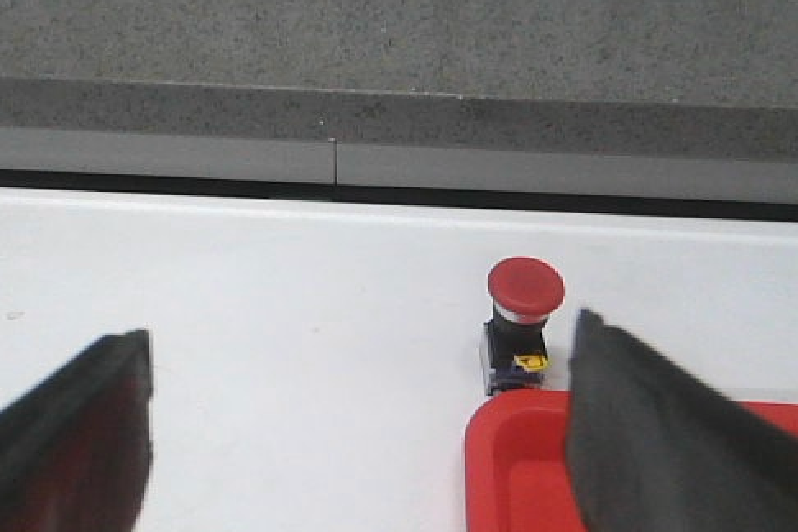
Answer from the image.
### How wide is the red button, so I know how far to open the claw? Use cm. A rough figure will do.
4 centimetres.

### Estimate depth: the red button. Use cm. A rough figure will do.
41 centimetres.

